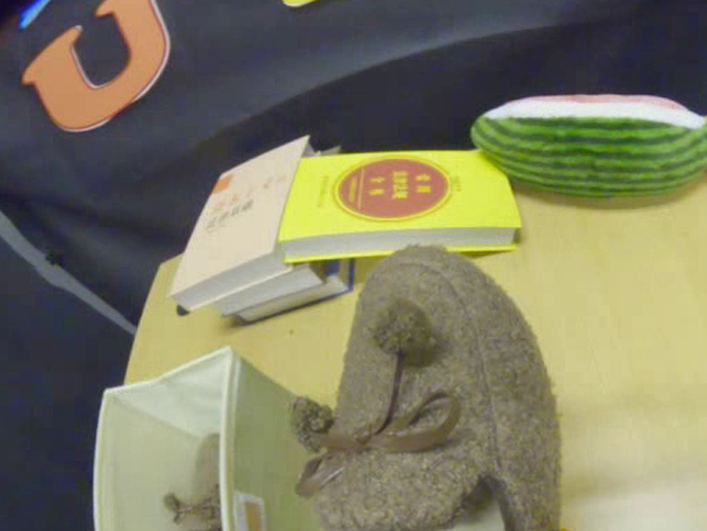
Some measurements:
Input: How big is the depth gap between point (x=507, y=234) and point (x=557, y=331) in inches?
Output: 3.4
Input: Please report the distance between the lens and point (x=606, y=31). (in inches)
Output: 21.4
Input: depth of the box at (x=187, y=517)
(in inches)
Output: 15.2
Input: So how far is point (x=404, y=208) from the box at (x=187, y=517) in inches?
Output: 17.9
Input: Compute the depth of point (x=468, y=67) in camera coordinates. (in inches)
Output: 24.8
